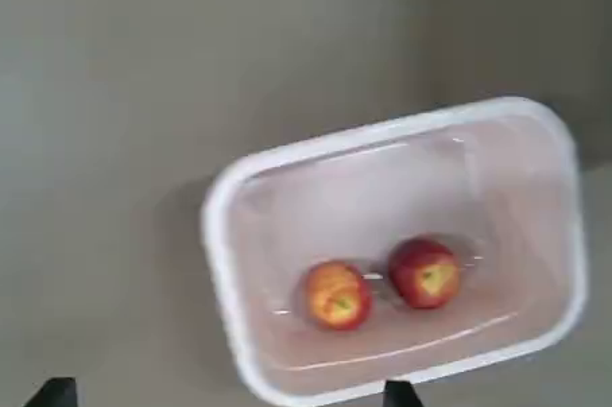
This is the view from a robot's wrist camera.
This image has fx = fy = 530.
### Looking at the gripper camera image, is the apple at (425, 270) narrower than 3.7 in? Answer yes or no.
yes

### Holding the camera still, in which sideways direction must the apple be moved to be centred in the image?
left

